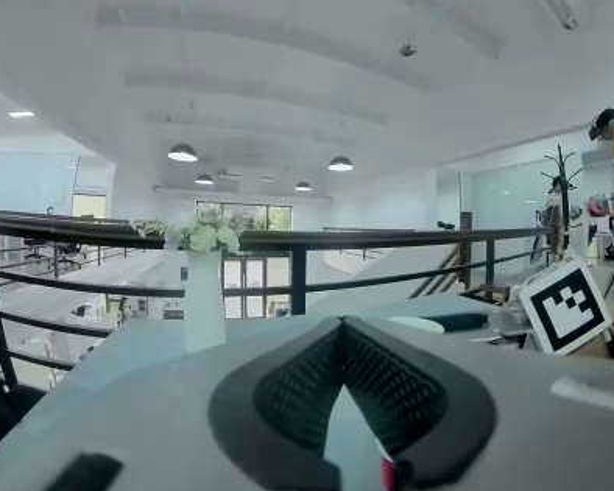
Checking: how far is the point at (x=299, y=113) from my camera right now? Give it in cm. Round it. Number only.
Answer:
477
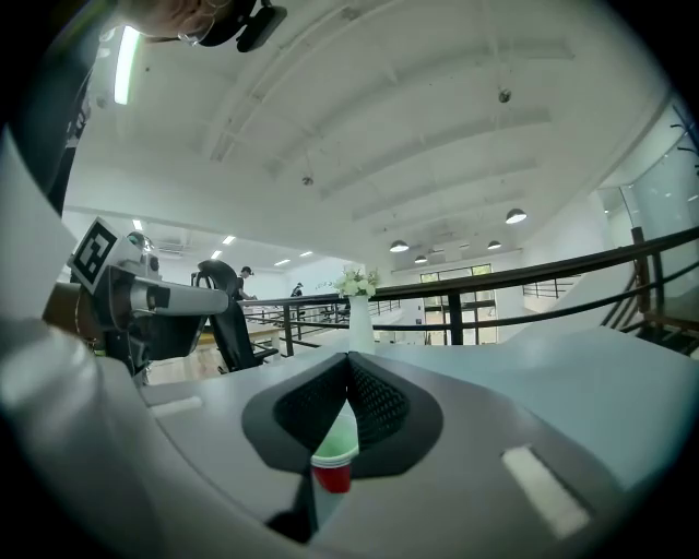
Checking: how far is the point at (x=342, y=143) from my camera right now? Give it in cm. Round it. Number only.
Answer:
269
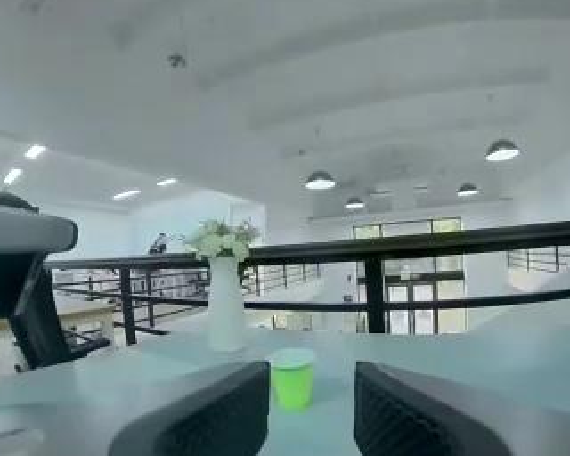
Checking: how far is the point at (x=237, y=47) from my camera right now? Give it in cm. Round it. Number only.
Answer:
326
